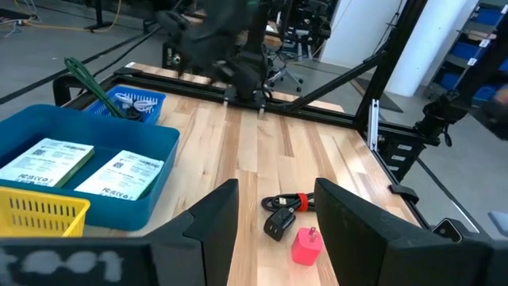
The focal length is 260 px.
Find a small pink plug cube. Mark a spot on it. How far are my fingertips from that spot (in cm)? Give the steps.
Where the fingertips would meet: at (279, 190), depth ≈ 11.0 cm
Small pink plug cube: at (307, 243), depth ≈ 35.5 cm
Forward = object depth - fingertip depth = 35.5 - 11.0 = 24.5 cm
Right of the fingertips ≈ 6.2 cm
Down from the fingertips ≈ 11.7 cm
Total distance = sqrt(forward^2 + right^2 + down^2) = sqrt(24.5^2 + 6.2^2 + 11.7^2) = 27.8 cm
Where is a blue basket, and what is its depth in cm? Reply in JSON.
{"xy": [44, 121], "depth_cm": 45.0}
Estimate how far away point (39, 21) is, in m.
3.668
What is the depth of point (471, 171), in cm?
275.5
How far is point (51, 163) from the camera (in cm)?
39.8
